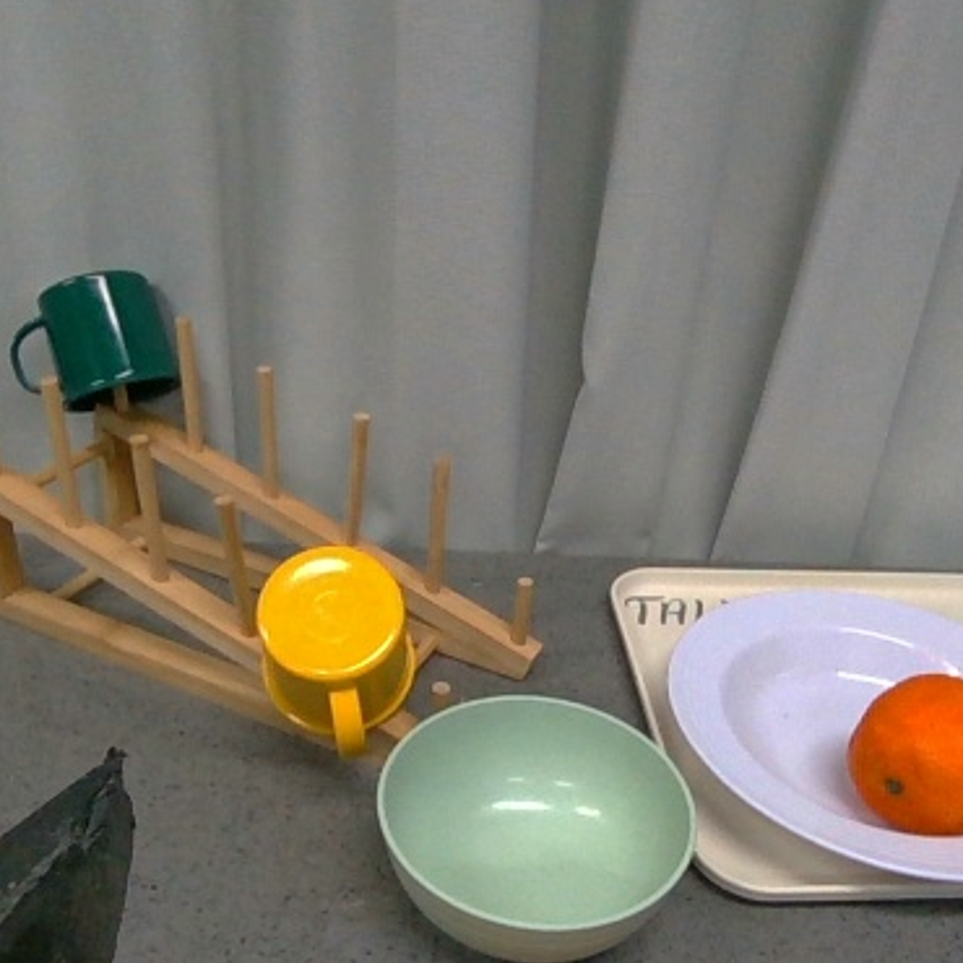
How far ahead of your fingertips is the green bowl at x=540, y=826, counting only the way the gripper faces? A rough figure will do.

Roughly 30 centimetres.

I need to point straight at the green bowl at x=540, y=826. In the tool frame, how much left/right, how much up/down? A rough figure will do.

Right: 3 centimetres; down: 27 centimetres.

